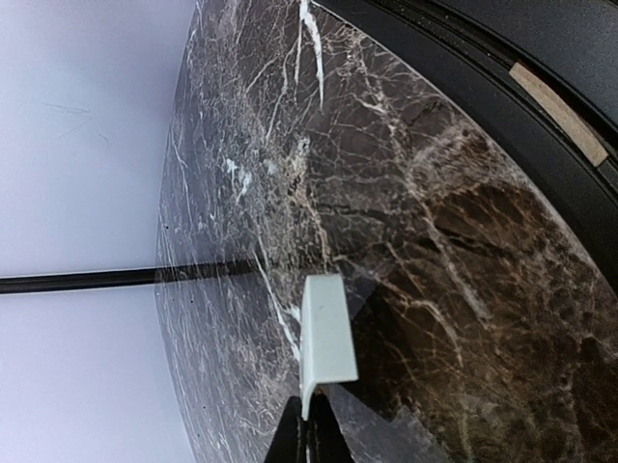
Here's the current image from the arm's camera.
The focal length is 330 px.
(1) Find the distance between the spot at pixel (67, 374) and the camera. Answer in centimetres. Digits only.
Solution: 55.0
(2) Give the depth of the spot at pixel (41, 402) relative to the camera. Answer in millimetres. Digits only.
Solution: 484
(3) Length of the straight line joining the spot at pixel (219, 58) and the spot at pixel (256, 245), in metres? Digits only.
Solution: 0.151
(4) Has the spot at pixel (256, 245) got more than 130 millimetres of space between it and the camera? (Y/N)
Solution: Y.
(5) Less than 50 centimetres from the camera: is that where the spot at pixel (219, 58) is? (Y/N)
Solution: Y.
